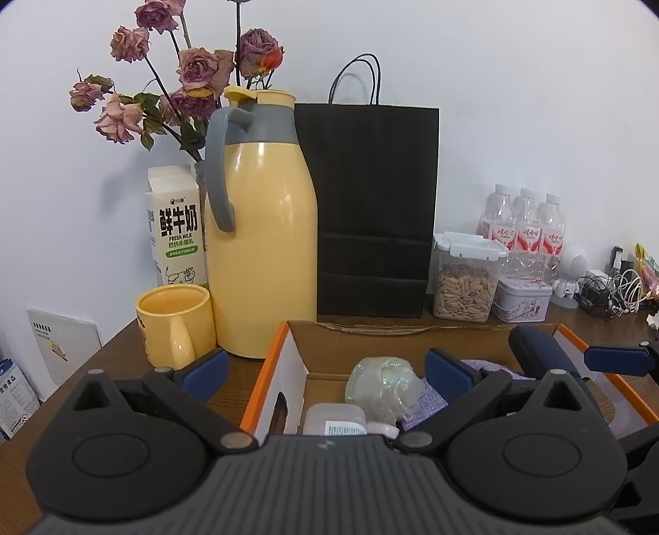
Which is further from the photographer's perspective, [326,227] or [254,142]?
[326,227]

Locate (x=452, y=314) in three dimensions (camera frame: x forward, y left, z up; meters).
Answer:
(0.467, -0.202, -0.064)

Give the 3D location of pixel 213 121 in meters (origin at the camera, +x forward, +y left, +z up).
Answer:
(0.248, 0.106, 0.144)

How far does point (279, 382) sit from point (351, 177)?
31.3cm

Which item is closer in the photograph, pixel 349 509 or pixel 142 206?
pixel 349 509

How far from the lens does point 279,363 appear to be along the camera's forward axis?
0.250 meters

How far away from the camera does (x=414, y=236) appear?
446 millimetres

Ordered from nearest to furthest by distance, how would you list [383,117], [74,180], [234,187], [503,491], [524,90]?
1. [503,491]
2. [234,187]
3. [383,117]
4. [524,90]
5. [74,180]

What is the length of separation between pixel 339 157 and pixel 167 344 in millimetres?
342

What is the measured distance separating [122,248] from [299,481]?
74.4 centimetres

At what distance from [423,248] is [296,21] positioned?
0.491 m

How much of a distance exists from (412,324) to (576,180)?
507 mm

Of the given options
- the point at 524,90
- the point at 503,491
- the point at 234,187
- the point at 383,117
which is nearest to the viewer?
the point at 503,491

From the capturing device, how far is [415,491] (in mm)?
42

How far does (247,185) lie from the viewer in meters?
0.301

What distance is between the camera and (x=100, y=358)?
0.317 metres

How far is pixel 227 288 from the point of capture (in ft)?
1.102

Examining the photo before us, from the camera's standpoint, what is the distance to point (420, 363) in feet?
1.038

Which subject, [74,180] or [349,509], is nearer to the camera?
[349,509]

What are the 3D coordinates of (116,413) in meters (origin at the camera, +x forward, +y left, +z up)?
(0.056, 0.051, -0.034)

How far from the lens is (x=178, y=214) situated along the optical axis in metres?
0.400

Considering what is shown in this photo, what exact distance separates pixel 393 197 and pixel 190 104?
0.313 meters

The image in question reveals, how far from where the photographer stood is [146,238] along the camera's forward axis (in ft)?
1.961
